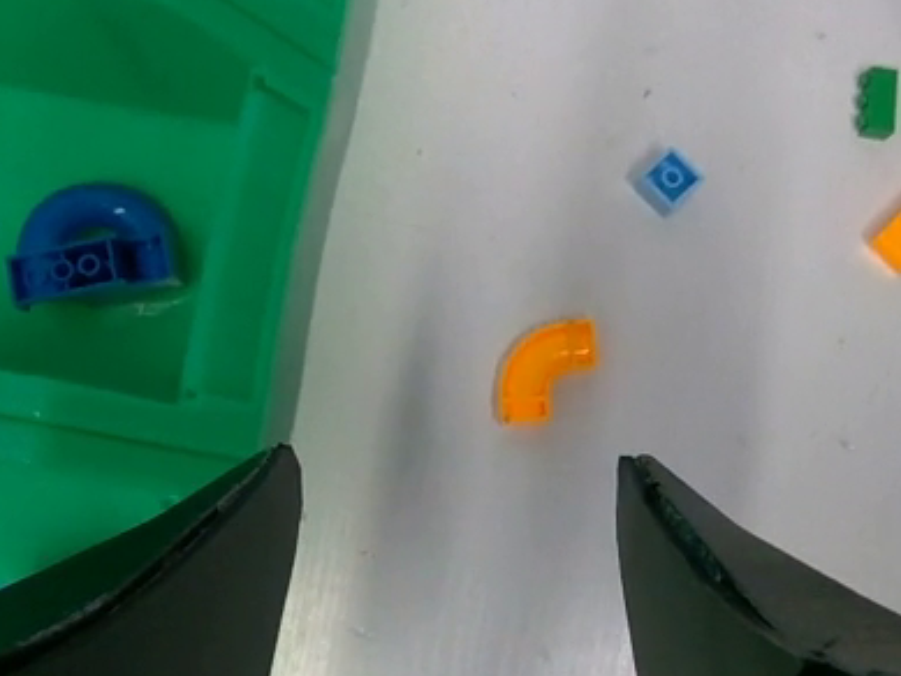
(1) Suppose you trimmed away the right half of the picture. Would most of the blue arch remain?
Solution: yes
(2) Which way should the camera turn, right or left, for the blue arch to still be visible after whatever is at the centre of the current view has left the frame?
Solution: left
